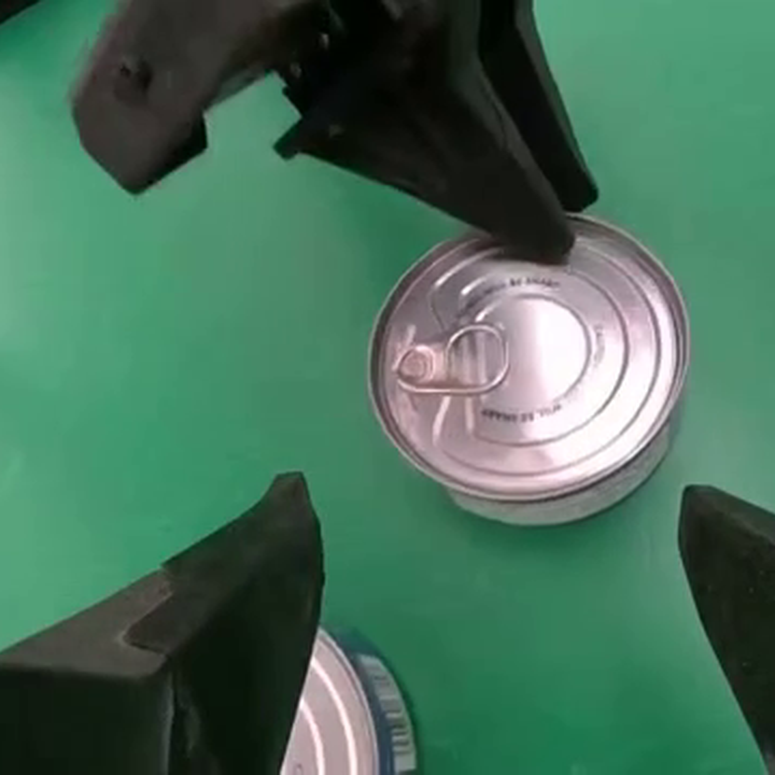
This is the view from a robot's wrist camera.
The left/right displacement of the silver-lidded can located at (530, 354) relative to the tool tip is 0.5 in to the right.
For the fingertips to be even with the silver-lidded can located at (530, 354), the arm must advance 2.9 in.
